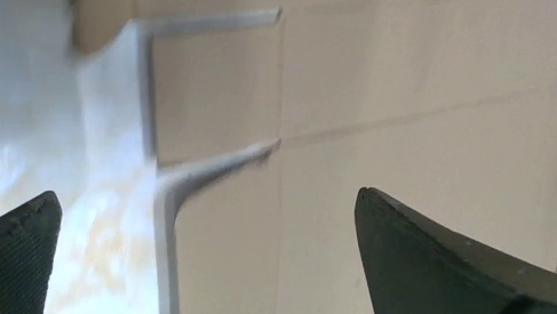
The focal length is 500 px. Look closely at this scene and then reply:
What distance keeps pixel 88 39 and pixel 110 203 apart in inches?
2.64

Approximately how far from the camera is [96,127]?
17.7 centimetres

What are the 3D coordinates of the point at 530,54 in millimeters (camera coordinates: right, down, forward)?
(145, -60, 306)

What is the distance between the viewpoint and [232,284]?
0.25m

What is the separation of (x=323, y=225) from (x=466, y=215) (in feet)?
0.39

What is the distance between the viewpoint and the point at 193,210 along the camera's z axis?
0.713 ft

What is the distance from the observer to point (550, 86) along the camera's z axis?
332 millimetres

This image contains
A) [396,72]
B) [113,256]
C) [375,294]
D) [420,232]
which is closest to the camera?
[420,232]

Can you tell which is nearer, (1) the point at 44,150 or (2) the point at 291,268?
(1) the point at 44,150

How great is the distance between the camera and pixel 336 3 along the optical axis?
0.706 ft

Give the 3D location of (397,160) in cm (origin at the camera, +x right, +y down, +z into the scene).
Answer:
(6.3, 0.2, 27.9)

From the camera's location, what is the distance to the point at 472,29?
269 millimetres

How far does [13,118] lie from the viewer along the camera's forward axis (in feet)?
0.52

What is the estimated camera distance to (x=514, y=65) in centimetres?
30.2

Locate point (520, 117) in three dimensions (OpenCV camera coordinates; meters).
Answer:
(0.148, -0.025, 0.326)

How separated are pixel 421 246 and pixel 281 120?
0.405 feet

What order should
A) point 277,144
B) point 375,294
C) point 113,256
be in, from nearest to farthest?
point 375,294
point 113,256
point 277,144

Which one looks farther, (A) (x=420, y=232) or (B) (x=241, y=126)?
(B) (x=241, y=126)

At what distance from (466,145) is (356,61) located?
11.0 cm

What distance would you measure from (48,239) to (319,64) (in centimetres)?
14.0

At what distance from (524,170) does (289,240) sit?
188mm

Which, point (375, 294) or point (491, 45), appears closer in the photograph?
point (375, 294)

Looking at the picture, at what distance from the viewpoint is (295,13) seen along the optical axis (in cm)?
20.6
